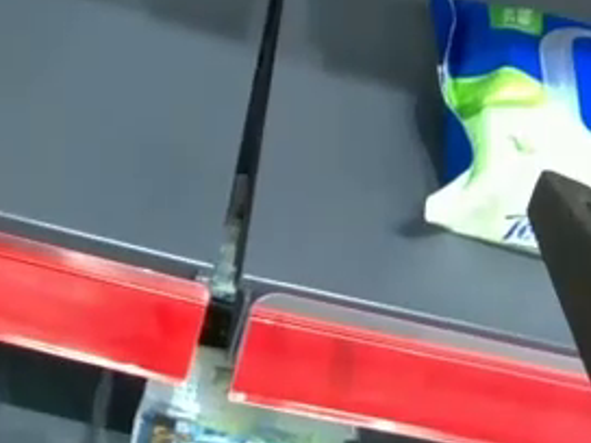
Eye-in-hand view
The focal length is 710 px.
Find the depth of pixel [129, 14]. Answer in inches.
Maybe 12.9 inches.

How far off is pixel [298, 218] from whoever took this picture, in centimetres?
That's 28.3 centimetres.

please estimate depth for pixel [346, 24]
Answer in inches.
Around 14.3 inches.

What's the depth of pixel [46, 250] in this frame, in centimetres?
It's 24.2 centimetres away.

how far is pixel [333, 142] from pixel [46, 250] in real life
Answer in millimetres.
It comes to 133 millimetres.

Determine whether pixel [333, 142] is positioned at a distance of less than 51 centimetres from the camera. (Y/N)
Y

